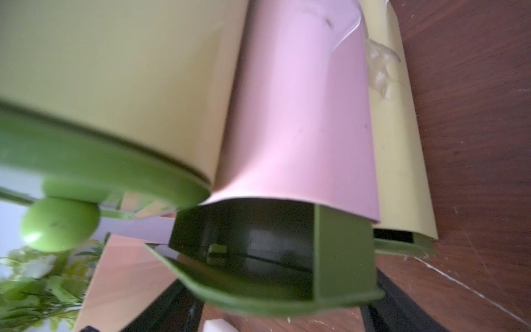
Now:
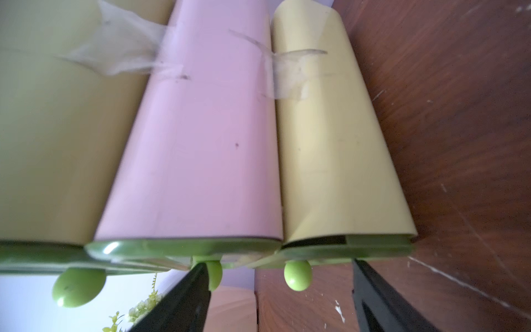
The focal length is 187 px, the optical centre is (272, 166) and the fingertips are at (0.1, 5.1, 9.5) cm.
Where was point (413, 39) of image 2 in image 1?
[463, 87]
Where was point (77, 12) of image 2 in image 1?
out of view
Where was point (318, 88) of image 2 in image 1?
[399, 93]
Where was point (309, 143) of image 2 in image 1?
[394, 144]
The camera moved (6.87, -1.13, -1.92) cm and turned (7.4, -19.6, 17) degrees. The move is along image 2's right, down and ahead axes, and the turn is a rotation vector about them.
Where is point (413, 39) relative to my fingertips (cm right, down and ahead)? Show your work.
Same point in image 1: (463, 87)
Lens distortion: small
Corrected for the turn = (463, 87) rotated by (-7.4, 19.6, -17) degrees = (585, -7)
Disparity in x = 585 − 413 = 172 px
Pixels from centre = 585 − 272 = 313 px
Depth = (focal length × move right − pixels from centre × move ahead) / disparity = (187 × 6.87 − 313 × (-1.92)) / 172 = (1284.69 − (-600.96)) / 172 = 1885.65 / 172 = 11.0 cm
Right of the camera ≈ 8.3 cm
Down from the camera ≈ -7.0 cm
From the fingertips = (right, down, depth) − fingertips = (8.3, -7.0, 11.0) − (0.1, 5.1, 9.5) = (8.2, -12.1, 1.5) cm
Would the fingertips close on that exact spot? no
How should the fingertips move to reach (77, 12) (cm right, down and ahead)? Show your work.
Same point in image 1: out of view, so can't triangulate
Depth ≈ 8.8 cm
Right of the camera ≈ -9.3 cm
Down from the camera ≈ -6.8 cm
From the fingertips = (right, down, depth) − fingertips = (-9.3, -6.8, 8.8) − (0.1, 5.1, 9.5) = (-9.4, -11.9, -0.7) cm
Would the fingertips close on that exact spot? no
